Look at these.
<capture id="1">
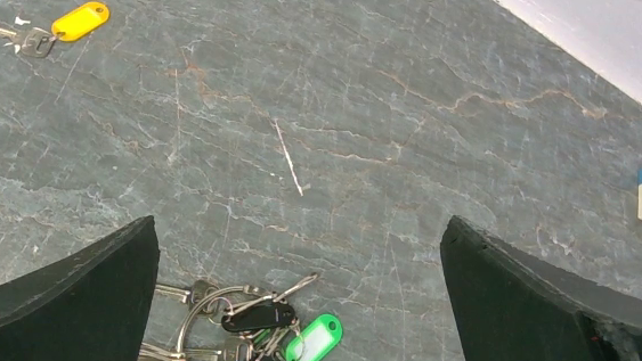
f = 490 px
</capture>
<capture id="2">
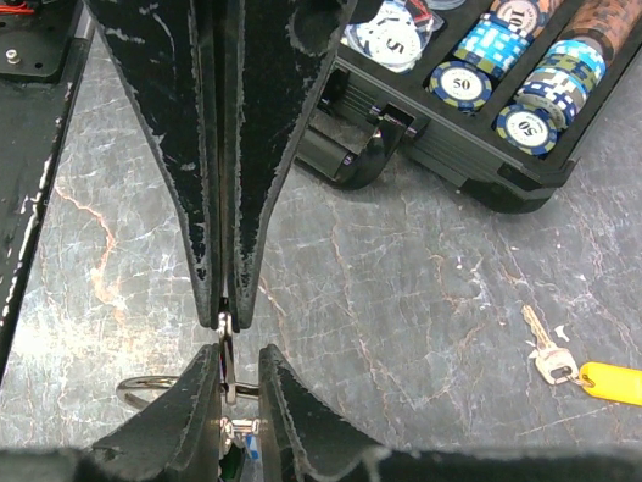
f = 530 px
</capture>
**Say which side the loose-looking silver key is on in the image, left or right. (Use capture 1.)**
Left.

